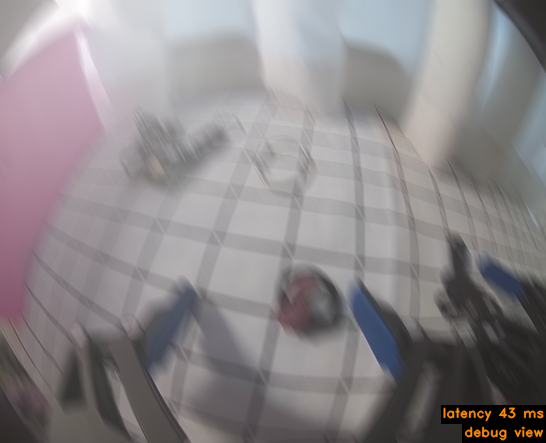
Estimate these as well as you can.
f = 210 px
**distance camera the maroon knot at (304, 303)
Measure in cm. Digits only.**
10.5

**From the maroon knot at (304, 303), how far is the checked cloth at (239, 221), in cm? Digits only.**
6.9

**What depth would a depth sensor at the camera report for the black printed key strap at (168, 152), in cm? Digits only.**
14.6

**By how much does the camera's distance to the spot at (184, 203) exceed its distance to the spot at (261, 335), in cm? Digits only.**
4.1

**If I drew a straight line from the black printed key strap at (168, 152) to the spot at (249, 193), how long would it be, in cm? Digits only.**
7.6

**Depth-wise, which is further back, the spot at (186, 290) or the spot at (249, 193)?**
spot at (249, 193)

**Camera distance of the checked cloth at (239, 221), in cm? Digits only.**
14.0

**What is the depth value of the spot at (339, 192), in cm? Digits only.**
15.2

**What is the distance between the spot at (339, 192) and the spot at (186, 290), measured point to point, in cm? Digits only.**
12.4

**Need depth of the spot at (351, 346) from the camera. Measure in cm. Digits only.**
10.1

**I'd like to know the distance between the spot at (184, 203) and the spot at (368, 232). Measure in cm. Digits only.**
13.5

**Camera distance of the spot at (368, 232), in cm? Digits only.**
13.6

